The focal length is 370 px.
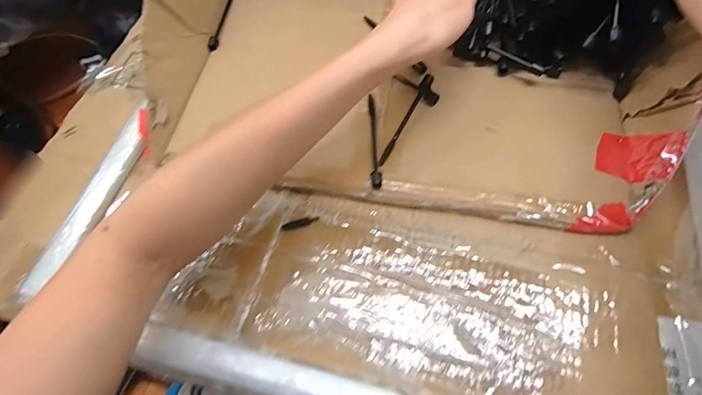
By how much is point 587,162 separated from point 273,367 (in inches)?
11.77

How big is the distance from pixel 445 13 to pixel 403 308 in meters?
0.22

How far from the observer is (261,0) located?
1.442 feet

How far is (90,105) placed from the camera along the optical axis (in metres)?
0.43

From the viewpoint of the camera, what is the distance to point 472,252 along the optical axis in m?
0.30

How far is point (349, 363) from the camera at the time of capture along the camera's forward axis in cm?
26.6

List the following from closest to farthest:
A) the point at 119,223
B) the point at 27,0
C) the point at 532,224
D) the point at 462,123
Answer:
the point at 119,223 < the point at 532,224 < the point at 462,123 < the point at 27,0

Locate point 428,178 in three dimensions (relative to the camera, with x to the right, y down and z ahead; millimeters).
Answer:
(67, -16, 320)

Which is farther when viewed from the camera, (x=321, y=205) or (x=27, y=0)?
(x=27, y=0)

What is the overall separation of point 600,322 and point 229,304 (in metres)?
0.28

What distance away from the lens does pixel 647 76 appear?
1.067 ft

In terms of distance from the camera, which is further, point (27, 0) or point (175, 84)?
point (27, 0)

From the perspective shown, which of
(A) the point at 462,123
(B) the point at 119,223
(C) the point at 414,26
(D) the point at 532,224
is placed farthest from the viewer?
(A) the point at 462,123

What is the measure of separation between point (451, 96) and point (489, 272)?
170 mm

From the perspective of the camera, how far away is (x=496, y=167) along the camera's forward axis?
1.046 feet

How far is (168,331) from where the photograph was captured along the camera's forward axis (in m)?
0.28

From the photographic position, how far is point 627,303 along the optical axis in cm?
27.0

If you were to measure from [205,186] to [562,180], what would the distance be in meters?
0.28

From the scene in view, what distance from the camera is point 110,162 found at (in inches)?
14.49

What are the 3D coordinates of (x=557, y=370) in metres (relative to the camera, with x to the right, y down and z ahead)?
(0.140, 0.118, 0.253)

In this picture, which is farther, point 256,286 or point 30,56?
point 30,56

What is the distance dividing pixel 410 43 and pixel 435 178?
113mm

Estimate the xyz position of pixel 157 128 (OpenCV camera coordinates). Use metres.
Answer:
(-0.191, -0.068, 0.367)
